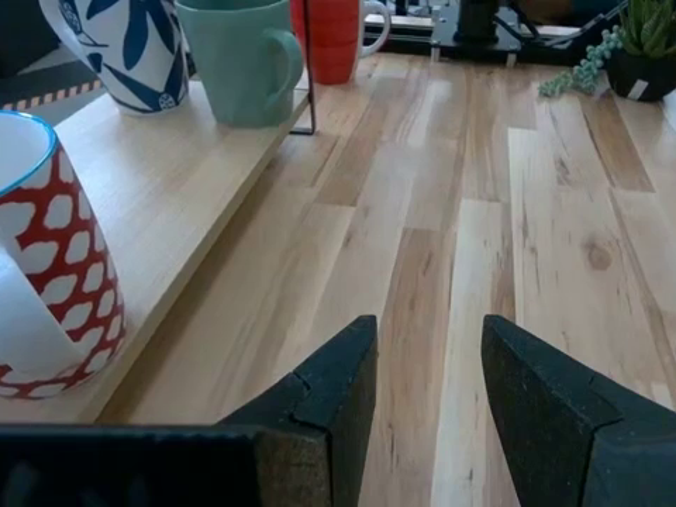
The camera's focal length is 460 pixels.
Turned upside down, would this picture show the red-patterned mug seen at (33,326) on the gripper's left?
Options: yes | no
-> no
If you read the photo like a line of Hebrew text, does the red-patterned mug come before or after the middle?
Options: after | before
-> after
